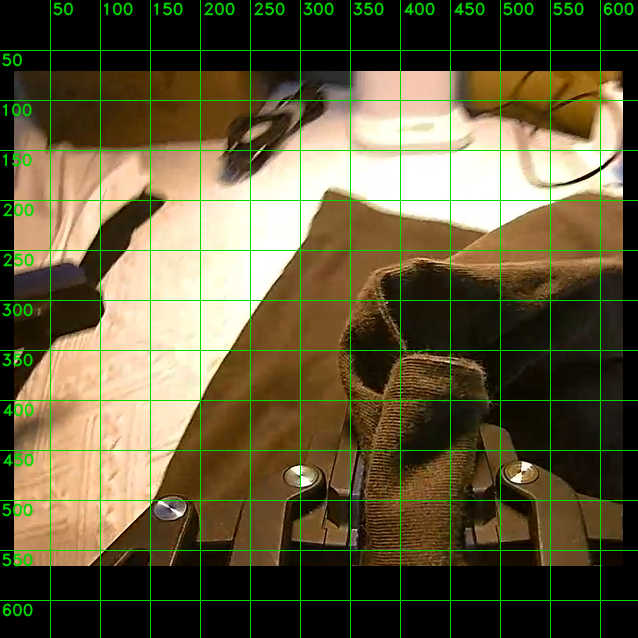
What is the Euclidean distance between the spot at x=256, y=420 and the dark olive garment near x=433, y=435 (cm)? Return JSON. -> {"estimate_cm": 12.2}
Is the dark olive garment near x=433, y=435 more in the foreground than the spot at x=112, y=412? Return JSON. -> {"estimate": true}
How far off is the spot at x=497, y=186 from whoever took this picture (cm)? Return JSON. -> {"estimate_cm": 28.2}
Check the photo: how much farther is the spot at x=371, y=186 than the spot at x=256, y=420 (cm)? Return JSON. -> {"estimate_cm": 10.5}
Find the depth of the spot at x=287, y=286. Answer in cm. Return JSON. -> {"estimate_cm": 24.0}
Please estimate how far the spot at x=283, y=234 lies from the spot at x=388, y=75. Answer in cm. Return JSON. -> {"estimate_cm": 16.8}
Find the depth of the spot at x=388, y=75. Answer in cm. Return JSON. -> {"estimate_cm": 30.9}
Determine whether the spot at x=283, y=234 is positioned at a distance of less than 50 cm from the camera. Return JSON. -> {"estimate": true}
